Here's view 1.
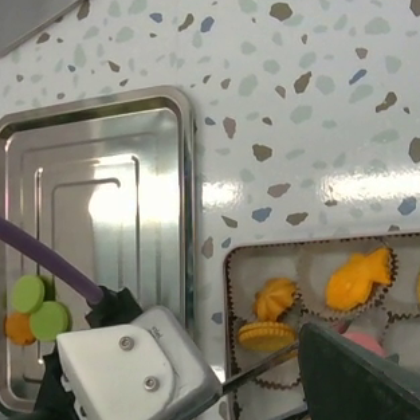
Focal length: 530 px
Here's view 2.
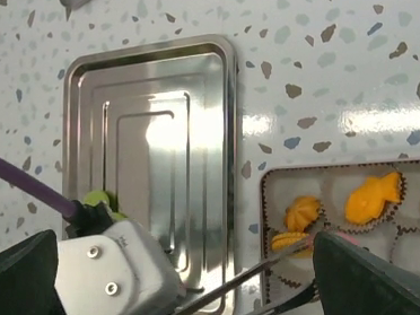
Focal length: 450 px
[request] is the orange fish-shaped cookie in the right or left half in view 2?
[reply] Right
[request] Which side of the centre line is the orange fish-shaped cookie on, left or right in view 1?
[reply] Right
